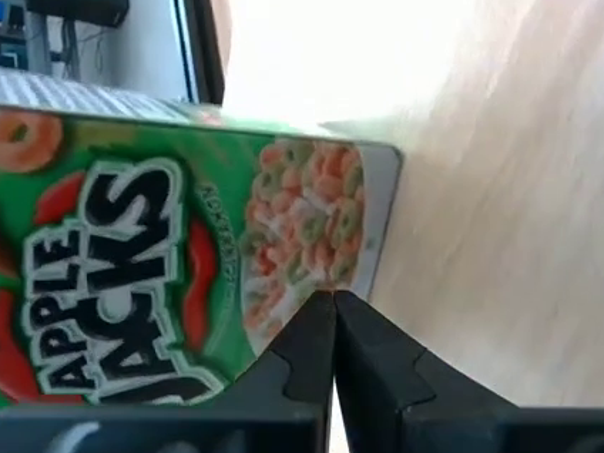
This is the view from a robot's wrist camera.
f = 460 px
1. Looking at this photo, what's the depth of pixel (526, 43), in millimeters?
99 millimeters
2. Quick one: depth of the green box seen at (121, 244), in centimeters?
9.0 centimeters
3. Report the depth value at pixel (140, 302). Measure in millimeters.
95 millimeters
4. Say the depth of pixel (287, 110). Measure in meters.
0.166 meters
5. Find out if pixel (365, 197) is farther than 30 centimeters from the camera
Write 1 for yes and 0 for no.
0
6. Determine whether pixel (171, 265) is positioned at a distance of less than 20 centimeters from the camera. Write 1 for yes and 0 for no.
1
